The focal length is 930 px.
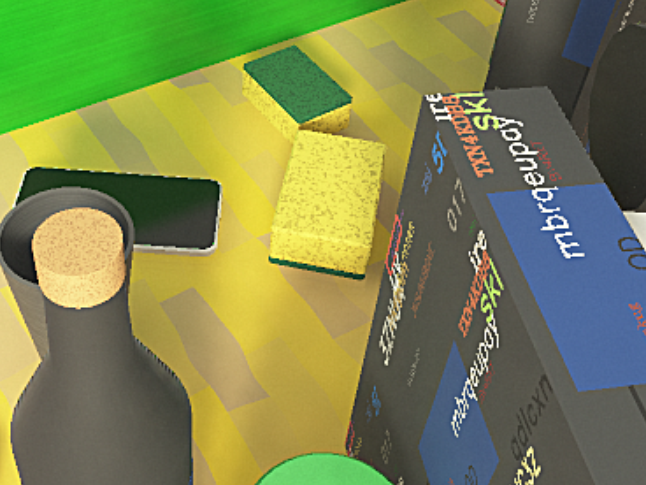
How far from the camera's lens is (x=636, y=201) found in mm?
401

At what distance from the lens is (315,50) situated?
0.88 meters

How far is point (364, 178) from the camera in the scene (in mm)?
713

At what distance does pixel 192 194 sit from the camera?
28.62 inches

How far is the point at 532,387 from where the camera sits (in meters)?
0.32

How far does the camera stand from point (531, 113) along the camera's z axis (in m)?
0.39

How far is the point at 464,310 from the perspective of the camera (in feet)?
1.22

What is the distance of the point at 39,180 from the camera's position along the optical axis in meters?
0.72

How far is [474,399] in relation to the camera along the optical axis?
370 mm
